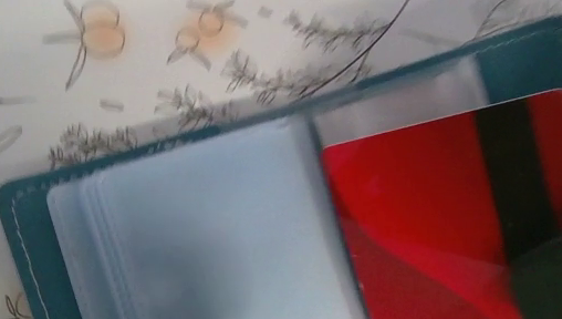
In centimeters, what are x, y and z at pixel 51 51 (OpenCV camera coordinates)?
(-5.9, -2.8, 12.1)

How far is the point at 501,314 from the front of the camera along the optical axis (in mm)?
114

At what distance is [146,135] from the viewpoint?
0.126 meters

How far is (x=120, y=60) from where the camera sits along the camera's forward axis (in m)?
0.127

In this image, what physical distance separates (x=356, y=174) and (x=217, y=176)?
1.39 inches

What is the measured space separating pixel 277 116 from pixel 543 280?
0.078 meters

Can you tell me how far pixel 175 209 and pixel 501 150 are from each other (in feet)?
0.250

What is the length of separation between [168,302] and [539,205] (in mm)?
88

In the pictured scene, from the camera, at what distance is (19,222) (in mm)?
110

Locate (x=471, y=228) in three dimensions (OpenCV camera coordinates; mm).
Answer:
(44, 16, 114)

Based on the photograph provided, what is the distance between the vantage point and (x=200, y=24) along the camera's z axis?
136mm

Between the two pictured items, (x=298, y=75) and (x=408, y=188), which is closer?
(x=408, y=188)

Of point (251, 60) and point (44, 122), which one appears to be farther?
point (251, 60)

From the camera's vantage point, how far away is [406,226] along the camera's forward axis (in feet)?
0.393

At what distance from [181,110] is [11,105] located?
4.3cm

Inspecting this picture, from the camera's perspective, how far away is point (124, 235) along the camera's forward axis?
11.3 centimetres

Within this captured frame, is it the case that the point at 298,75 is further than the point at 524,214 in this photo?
Yes

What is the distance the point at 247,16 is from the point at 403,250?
3.10 inches

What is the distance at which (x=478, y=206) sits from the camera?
0.113 m

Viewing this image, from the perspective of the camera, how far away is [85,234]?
0.363ft

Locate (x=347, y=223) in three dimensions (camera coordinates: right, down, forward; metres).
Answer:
(0.017, 0.017, 0.126)
